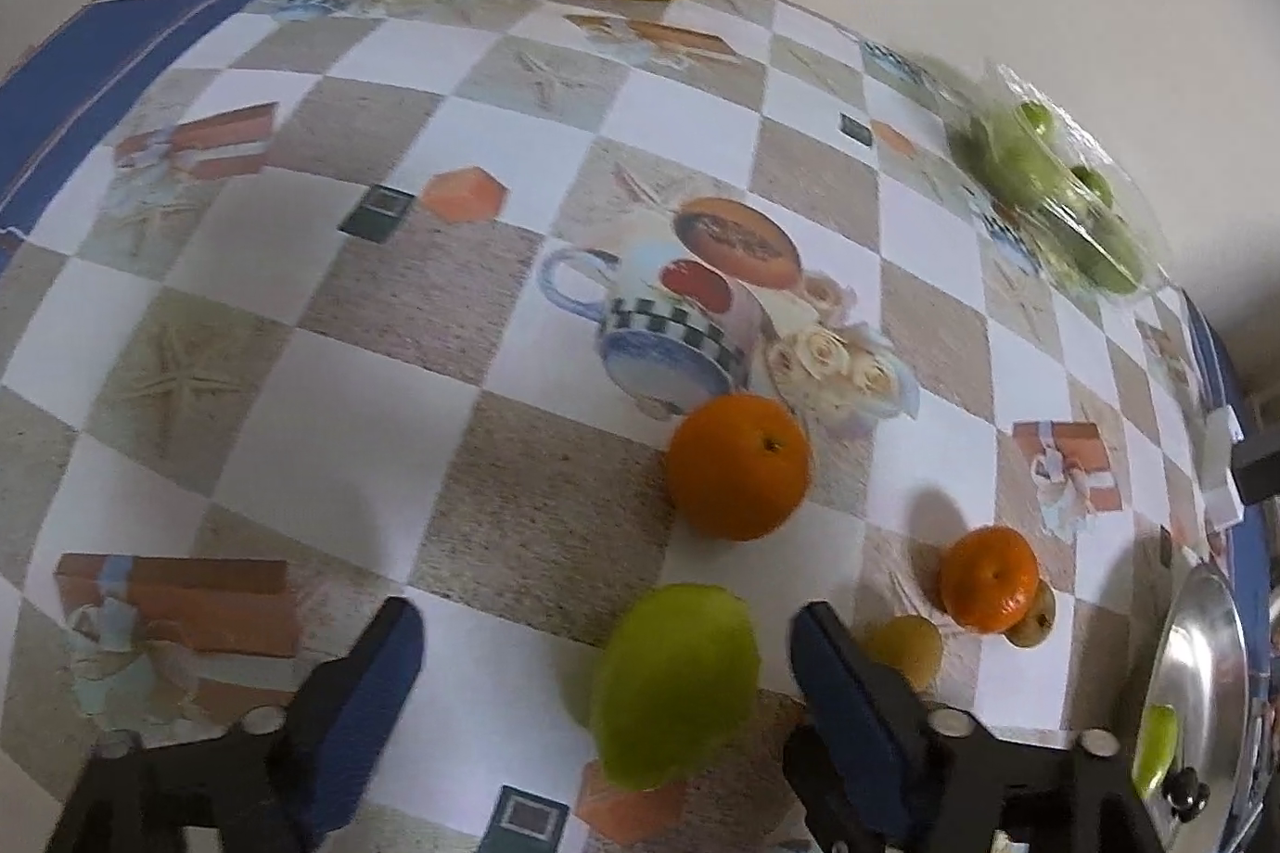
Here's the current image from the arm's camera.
To grasp the tangerine at [738, 455], what opening width is needed (m)? Roughly is fine. Return JSON.
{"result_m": 0.04}
In terms of depth, which comes first from the camera: the green fruit at [676, 673] or the small yellow fruit at [908, 644]? Return JSON.
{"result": "green fruit"}
